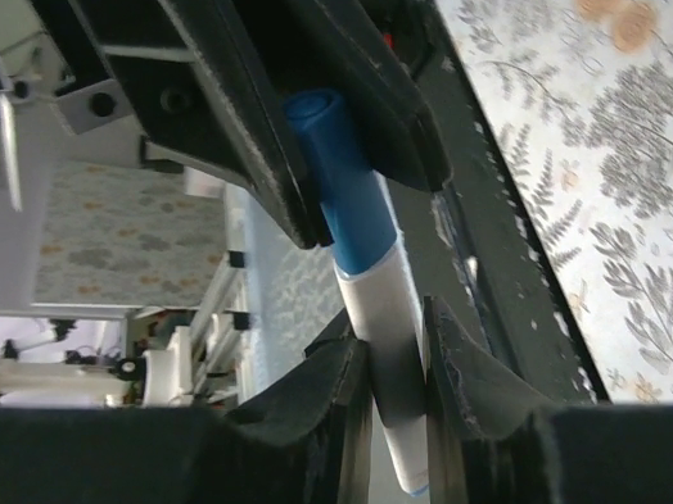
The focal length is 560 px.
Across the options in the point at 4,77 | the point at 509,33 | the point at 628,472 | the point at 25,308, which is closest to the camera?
the point at 628,472

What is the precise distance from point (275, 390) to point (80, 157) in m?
2.729

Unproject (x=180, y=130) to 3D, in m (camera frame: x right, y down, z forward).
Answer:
(-0.035, -0.028, 0.130)

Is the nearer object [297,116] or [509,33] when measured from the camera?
[297,116]

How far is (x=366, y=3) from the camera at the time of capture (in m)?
0.491

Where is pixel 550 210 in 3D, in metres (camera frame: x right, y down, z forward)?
(0.132, -0.025, 0.329)

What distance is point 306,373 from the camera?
0.093m

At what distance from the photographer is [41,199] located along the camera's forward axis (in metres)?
2.373

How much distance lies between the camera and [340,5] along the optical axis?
0.081m

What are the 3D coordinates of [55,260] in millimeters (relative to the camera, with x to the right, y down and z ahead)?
(-1059, 32, 2253)

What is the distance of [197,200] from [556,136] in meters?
2.414

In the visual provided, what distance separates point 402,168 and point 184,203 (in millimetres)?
2606

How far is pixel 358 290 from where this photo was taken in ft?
0.347

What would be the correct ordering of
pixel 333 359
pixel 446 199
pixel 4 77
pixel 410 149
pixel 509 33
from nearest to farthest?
pixel 410 149 < pixel 333 359 < pixel 509 33 < pixel 446 199 < pixel 4 77

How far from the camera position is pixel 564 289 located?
0.313 m

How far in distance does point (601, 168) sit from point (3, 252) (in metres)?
2.346

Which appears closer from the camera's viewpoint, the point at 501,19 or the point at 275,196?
the point at 275,196

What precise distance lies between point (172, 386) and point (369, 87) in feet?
3.305

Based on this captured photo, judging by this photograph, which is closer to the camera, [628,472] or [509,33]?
[628,472]

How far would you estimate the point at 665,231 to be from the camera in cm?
25.8

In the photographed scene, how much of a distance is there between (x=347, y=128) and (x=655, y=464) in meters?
0.066

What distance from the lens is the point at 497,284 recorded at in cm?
36.4

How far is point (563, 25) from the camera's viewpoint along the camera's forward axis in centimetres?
33.4
